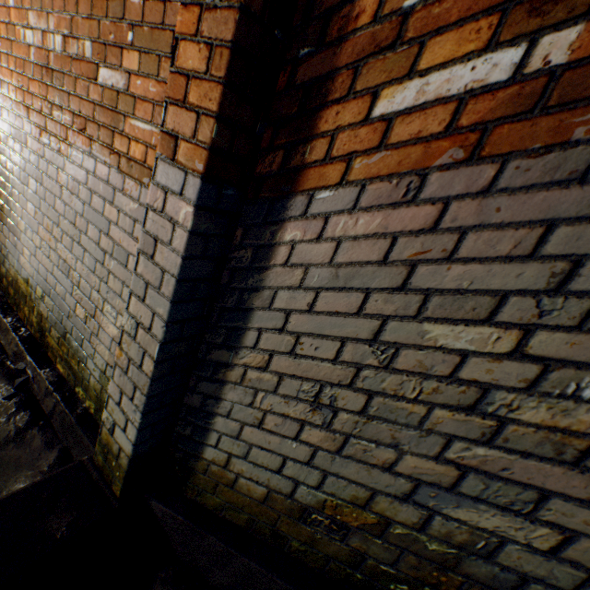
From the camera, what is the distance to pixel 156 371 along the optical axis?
121 cm

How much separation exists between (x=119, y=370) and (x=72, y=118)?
61.3 inches

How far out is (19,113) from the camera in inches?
85.6

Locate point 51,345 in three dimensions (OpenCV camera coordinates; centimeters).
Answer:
(-186, 38, 225)

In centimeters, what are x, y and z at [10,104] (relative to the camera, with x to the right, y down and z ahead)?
(-217, -145, 225)

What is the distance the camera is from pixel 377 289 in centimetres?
91

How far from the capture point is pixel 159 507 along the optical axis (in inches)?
57.4

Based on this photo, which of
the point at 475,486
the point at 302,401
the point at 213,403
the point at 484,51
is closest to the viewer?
the point at 484,51

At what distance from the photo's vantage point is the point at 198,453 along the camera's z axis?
143 cm

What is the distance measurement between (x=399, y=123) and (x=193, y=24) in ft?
2.26

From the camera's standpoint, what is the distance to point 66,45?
169 cm

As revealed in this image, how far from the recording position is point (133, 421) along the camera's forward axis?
1311 mm

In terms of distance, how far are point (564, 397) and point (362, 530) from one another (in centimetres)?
76

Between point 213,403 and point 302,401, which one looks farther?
point 213,403

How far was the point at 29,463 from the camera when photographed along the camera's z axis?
1842mm

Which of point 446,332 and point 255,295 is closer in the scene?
point 446,332

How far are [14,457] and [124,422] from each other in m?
1.20

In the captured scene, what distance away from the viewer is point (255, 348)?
3.90ft

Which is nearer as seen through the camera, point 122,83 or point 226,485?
point 226,485

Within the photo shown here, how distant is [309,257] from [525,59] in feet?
2.35

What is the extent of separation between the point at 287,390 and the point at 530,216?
912mm

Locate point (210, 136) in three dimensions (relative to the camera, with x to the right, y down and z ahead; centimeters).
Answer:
(-26, -49, 91)

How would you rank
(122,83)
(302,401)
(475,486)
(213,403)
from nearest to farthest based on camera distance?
(475,486)
(302,401)
(213,403)
(122,83)
